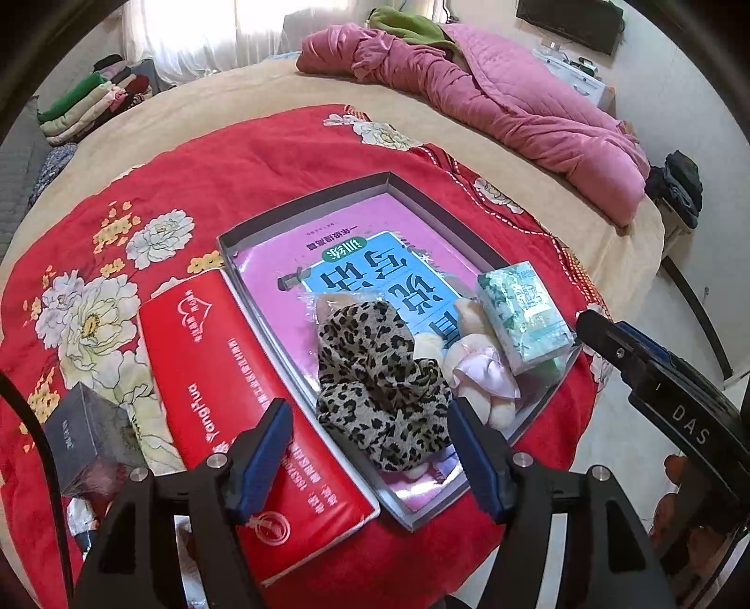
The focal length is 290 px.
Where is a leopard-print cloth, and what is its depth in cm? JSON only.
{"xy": [380, 380], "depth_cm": 15.5}
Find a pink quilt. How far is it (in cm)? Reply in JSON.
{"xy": [506, 108], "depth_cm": 44.5}
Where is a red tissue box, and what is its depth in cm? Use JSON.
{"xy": [244, 398], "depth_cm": 12.9}
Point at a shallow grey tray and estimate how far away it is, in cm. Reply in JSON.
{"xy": [305, 211], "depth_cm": 29.8}
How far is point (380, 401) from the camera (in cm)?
16.7
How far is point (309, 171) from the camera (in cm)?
36.0
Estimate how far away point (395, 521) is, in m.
0.169
